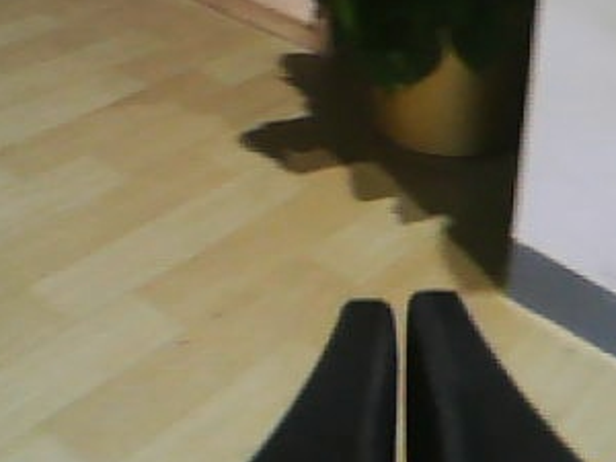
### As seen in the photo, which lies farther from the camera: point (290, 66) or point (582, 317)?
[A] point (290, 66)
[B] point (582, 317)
[A]

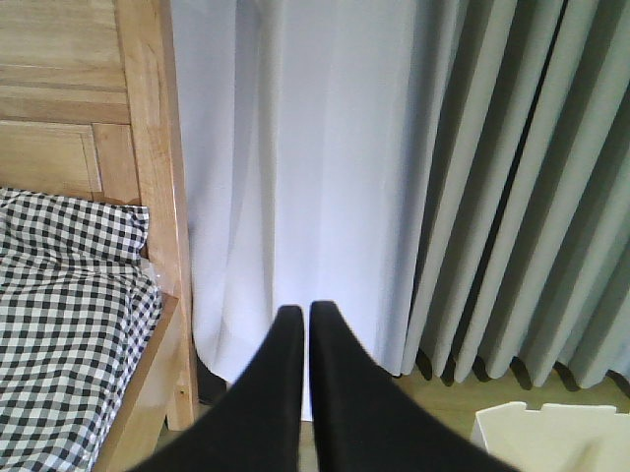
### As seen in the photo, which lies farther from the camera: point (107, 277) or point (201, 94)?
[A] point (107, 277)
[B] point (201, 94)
[B]

